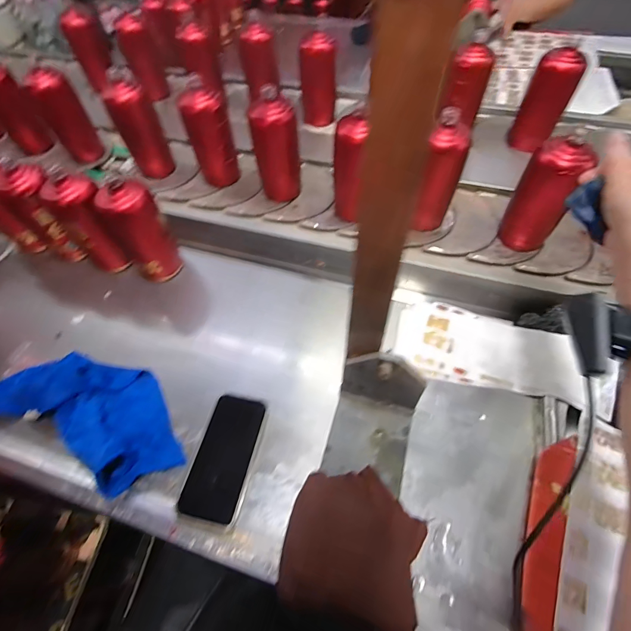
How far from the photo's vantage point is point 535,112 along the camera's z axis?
687mm

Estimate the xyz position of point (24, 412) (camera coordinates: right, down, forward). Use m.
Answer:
(-0.400, 0.134, 0.494)

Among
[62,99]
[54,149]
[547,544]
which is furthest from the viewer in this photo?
[54,149]

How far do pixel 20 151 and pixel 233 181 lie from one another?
0.55 metres

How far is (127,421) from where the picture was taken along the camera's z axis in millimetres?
494

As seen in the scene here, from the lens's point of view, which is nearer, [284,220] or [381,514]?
[381,514]

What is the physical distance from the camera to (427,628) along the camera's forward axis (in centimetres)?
36.9

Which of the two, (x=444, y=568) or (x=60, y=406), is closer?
(x=444, y=568)

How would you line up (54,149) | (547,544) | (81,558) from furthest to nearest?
1. (54,149)
2. (81,558)
3. (547,544)

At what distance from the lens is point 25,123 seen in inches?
32.18

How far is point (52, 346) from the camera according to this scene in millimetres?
577

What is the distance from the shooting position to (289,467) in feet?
1.50

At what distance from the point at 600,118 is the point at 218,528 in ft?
3.63

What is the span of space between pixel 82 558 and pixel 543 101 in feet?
3.61

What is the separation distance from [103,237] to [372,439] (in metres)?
0.52

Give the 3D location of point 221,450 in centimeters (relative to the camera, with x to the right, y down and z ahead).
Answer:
(-12.0, 17.2, 45.7)

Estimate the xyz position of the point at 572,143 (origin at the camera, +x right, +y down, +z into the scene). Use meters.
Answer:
(0.348, -0.232, 0.485)

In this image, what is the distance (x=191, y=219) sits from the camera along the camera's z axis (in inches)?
25.86

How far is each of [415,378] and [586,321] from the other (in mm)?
169

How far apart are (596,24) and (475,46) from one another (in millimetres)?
1258

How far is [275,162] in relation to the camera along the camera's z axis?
2.132 feet

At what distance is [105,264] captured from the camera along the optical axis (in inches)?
24.82

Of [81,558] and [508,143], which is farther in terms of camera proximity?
[508,143]
